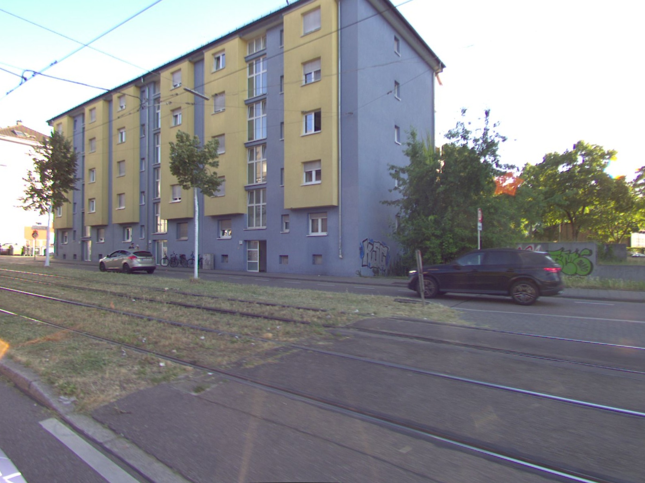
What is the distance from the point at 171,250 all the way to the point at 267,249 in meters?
10.0

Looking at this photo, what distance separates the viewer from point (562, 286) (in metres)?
11.7

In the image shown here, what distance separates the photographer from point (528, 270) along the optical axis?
12.2m

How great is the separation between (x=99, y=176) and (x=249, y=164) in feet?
59.1

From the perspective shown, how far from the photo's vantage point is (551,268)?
39.0 feet

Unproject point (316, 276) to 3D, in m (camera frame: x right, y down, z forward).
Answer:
(-0.37, 1.85, 21.91)

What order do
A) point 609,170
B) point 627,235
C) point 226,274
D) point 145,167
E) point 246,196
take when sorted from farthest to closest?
point 627,235, point 609,170, point 145,167, point 246,196, point 226,274

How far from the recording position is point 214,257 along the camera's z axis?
27499mm

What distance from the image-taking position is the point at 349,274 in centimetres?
2146

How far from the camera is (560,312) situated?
410 inches

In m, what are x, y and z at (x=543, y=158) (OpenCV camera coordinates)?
(22.73, -8.33, 42.92)

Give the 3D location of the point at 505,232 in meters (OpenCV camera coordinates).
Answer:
(8.37, -0.43, 19.01)

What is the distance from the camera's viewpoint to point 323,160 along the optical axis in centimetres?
2177

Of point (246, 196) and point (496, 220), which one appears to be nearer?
point (496, 220)

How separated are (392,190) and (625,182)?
29.5 metres

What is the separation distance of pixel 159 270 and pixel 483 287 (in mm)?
18260

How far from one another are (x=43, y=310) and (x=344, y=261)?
15173mm

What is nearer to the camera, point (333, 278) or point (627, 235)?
point (333, 278)

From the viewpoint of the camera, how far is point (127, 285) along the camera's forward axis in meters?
13.9

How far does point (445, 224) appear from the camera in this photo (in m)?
19.1

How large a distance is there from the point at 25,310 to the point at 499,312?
10718 millimetres

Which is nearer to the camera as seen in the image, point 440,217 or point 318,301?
point 318,301

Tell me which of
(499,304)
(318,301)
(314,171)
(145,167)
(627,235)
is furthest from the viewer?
(627,235)
